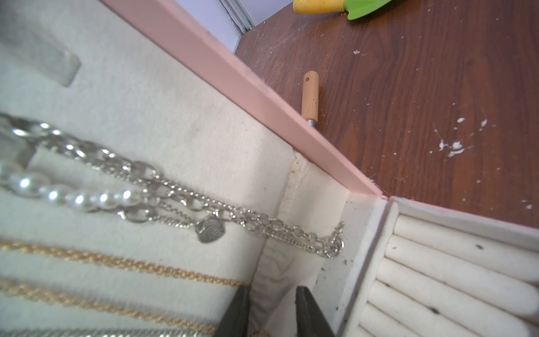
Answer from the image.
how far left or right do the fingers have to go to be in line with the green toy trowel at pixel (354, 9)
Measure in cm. right: 13 centimeters
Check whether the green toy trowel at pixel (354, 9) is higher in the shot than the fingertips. yes
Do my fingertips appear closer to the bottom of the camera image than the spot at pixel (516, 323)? no
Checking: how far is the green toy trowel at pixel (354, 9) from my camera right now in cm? about 29 centimeters
